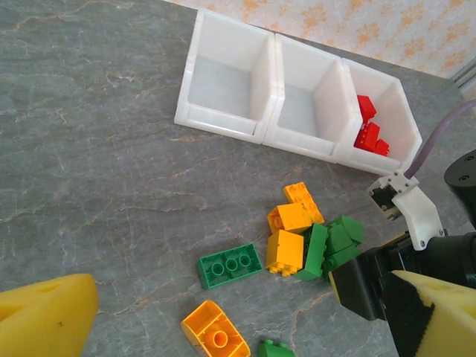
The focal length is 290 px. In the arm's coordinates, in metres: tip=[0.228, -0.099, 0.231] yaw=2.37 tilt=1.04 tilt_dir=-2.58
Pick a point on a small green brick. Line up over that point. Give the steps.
Small green brick: pixel (354, 227)
Going straight down, the gripper lands at: (155, 332)
Gap right in the image ≈ 0.230 m
Gap up in the image ≈ 0.122 m
Image right, in the arm's axes = (cos(yaw), sin(yaw)) = (cos(2.37), sin(2.37)) = (-0.717, 0.697)
Image up, in the arm's axes = (-sin(yaw), cos(yaw)) = (-0.697, -0.717)
Move = gap right * image right + gap up * image up = 0.230 * (-0.717, 0.697) + 0.122 * (-0.697, -0.717) = (-0.250, 0.073) m
New position = tip + move = (0.228, -0.099) + (-0.250, 0.073) = (-0.022, -0.026) m
Distance to move = sqrt((-0.250)^2 + 0.073^2) = 0.260 m
Lined up before moving (within 0.02 m)? 0.260 >= 0.02, so no
